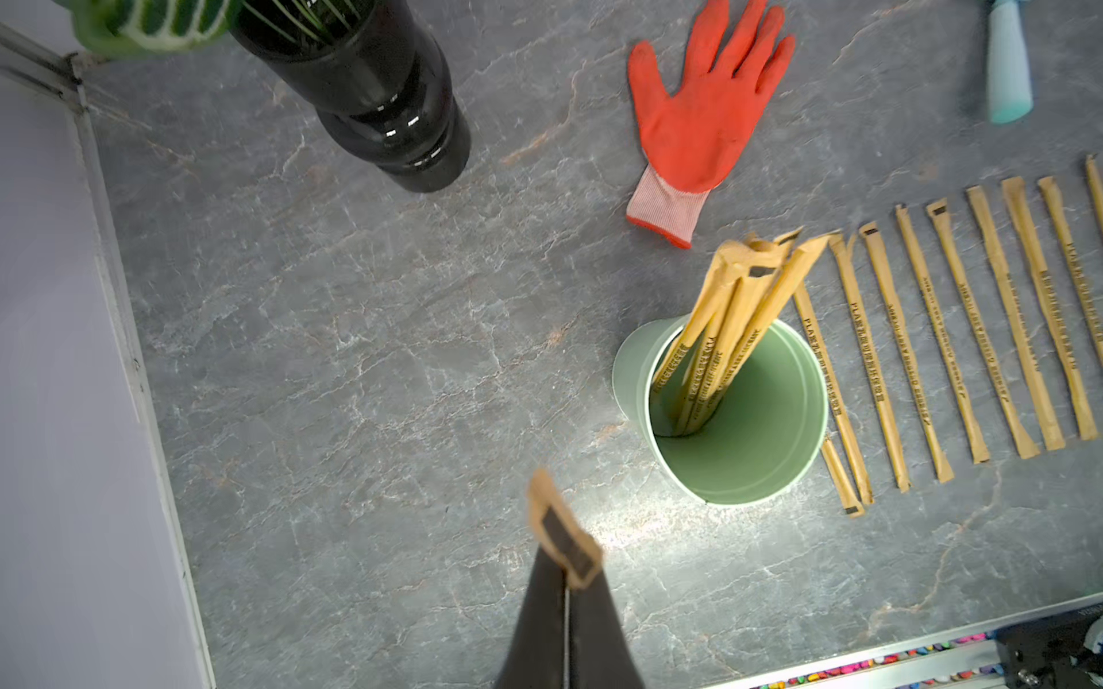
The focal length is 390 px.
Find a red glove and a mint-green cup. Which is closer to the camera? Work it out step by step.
Red glove: at (698, 125), depth ≈ 36.1 cm
Mint-green cup: at (783, 386), depth ≈ 25.8 cm
Comparison: 25.8 < 36.1
Closer to the camera: mint-green cup
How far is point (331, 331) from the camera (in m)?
0.386
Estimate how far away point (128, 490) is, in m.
0.390
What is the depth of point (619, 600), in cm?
37.7
